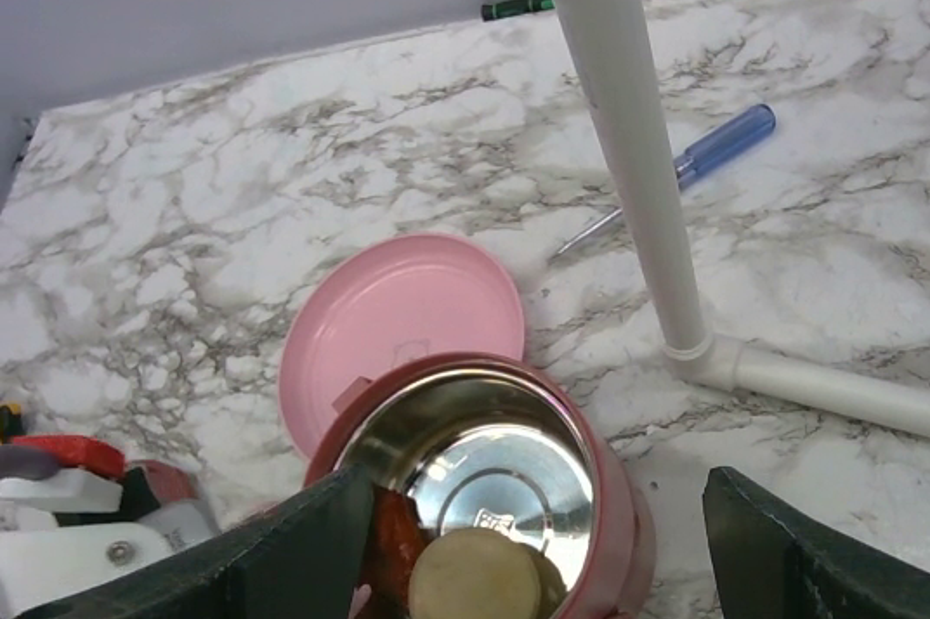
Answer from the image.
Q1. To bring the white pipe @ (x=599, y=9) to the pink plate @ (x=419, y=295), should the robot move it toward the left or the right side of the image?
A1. Left.

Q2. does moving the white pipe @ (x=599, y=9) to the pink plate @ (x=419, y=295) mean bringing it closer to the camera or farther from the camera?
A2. Farther.

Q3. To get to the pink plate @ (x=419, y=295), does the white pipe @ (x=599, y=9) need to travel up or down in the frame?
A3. Down.

